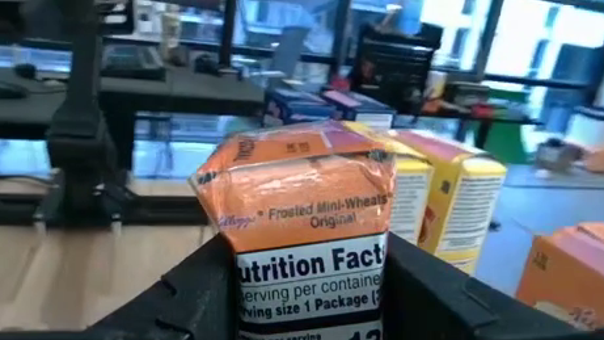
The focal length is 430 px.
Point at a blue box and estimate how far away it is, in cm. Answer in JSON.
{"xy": [295, 106], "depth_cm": 35.5}
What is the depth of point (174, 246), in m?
0.63
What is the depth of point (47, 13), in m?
0.27
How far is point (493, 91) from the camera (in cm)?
295.0
